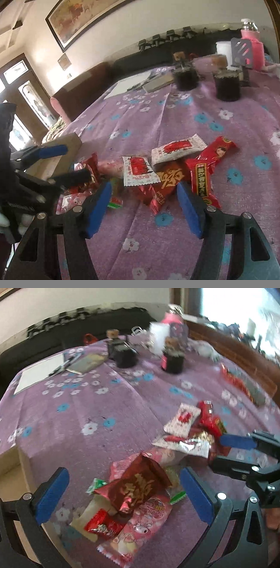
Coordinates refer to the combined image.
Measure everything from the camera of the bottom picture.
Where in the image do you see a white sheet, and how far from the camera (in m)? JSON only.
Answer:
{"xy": [40, 374], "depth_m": 0.319}

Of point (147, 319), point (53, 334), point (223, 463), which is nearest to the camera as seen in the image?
point (223, 463)

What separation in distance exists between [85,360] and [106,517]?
405 mm

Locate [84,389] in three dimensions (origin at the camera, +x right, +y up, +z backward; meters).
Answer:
(-0.120, 0.085, -0.263)

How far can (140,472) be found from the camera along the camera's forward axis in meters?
0.117

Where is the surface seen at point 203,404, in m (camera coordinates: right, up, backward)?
(0.121, 0.044, -0.228)

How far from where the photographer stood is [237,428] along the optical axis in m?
0.215

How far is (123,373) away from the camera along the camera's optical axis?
303 mm

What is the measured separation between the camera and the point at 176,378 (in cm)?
29.6

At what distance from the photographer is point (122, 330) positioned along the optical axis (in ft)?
3.630

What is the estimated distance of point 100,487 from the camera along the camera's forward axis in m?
0.113

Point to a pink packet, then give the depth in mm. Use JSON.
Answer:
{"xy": [143, 520], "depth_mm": 113}

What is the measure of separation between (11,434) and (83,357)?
321mm

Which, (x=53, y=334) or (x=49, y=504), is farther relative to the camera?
(x=53, y=334)

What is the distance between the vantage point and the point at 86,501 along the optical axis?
13.3 centimetres

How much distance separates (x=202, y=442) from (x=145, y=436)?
82 mm

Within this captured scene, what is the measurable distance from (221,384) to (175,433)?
0.241 metres

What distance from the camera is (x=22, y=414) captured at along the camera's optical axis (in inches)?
8.34

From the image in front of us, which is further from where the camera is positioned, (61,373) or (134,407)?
(61,373)
